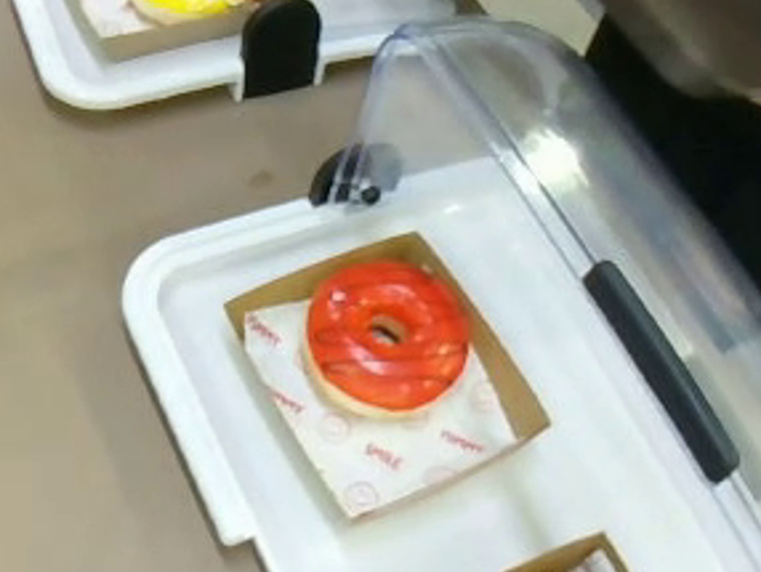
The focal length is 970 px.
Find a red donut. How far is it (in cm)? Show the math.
Pixel: (387, 328)
Endpoints: (307, 337), (469, 337)
Apparent size = 469 - 307 = 162 px
Physical size ≈ 8.9 cm
Depth = focal length * physical size / apparent size = 970 * 8.9 / 162 = 53.3 cm
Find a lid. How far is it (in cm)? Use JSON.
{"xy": [469, 94], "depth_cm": 41.0}
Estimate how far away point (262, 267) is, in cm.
54.6
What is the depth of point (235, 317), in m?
0.52
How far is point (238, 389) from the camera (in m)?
0.52
